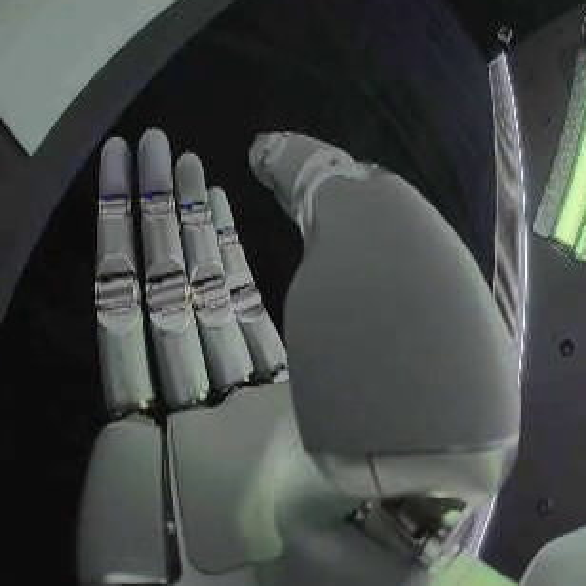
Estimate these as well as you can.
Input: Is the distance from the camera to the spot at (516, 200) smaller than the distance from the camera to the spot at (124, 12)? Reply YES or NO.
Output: NO
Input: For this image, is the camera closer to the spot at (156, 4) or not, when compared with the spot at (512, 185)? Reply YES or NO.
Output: YES
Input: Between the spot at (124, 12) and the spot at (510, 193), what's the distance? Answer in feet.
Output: 8.5ft
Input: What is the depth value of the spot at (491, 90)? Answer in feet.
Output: 5.9ft
